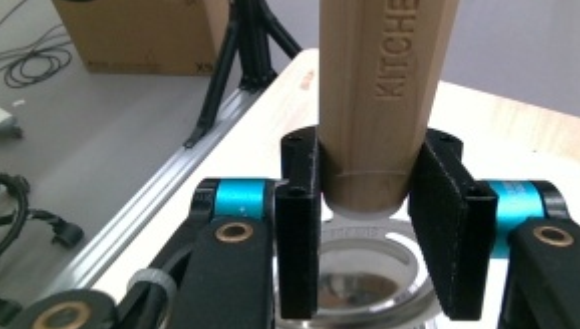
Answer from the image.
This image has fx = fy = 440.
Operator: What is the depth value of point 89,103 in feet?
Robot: Depth: 5.0 feet.
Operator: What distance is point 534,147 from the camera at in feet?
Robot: About 1.5 feet from the camera.
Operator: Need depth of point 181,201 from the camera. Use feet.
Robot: 1.5 feet or so.
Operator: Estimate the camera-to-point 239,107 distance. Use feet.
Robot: Point 239,107 sits about 4.8 feet away.
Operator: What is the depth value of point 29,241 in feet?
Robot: Around 3.9 feet.
